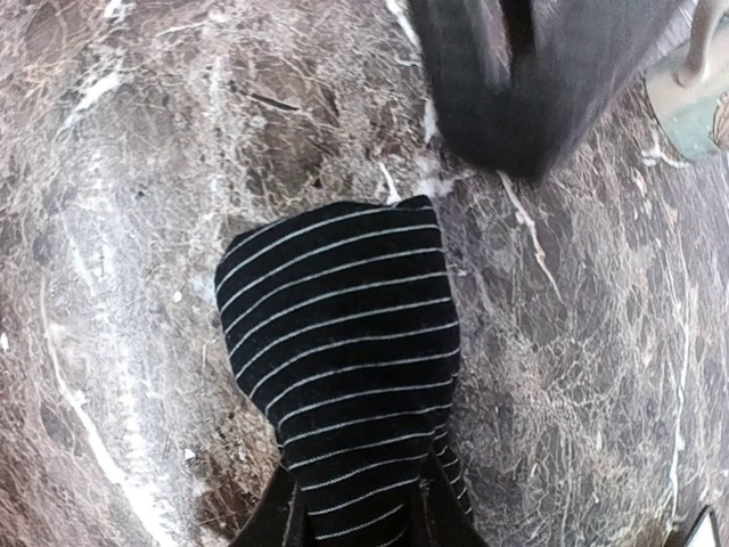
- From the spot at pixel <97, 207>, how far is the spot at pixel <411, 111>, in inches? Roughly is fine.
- Approximately 4 in.
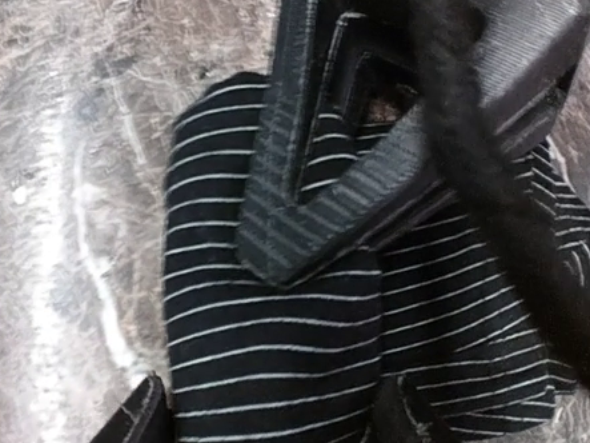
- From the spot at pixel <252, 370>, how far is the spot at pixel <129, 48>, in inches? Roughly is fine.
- Approximately 4 in.
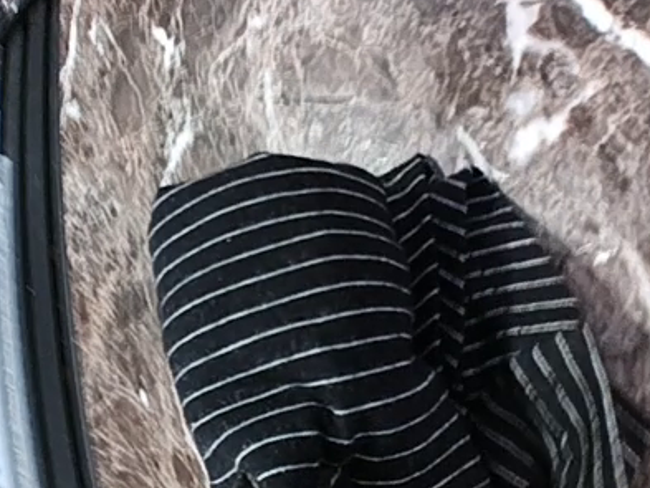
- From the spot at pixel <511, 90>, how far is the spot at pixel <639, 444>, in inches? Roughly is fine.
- Approximately 3 in.
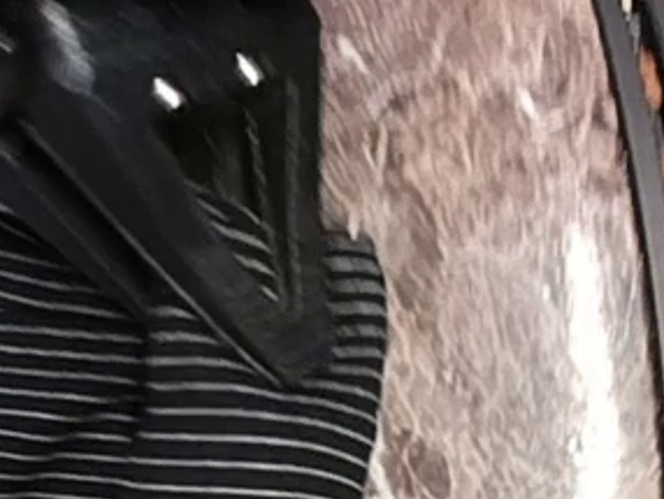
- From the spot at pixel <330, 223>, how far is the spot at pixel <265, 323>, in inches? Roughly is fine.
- Approximately 2 in.
